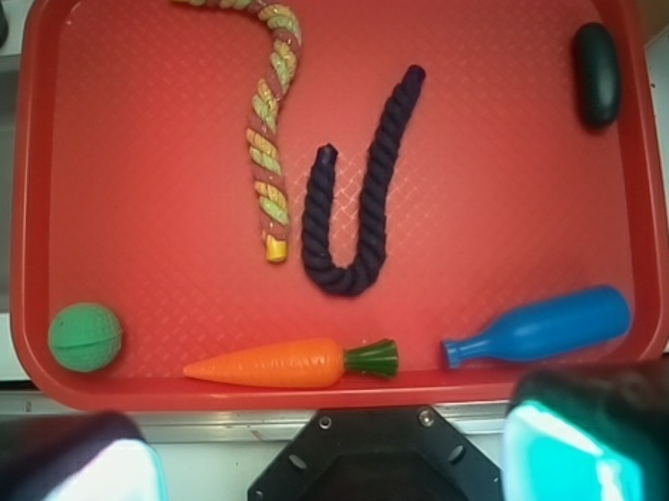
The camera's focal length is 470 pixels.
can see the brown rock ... no
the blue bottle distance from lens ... 26.7 centimeters
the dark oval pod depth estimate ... 30.1 centimeters
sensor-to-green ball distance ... 27.2 centimeters
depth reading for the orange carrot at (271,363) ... 27.4 centimeters
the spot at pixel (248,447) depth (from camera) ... 28.5 centimeters
